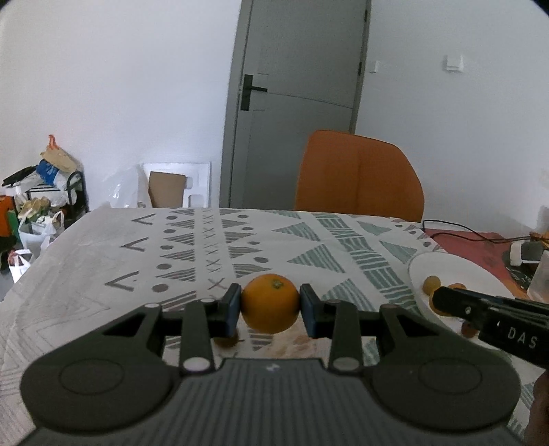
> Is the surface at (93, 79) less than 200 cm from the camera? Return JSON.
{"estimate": true}
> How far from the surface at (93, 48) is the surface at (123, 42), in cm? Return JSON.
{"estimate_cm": 23}
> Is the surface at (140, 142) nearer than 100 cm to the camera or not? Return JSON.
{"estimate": false}
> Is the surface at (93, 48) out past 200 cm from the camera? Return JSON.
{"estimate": false}
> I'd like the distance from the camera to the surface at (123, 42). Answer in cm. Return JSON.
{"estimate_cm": 108}
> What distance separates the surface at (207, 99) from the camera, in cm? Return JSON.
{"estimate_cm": 140}
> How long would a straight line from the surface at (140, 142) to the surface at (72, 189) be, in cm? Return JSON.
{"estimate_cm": 57}
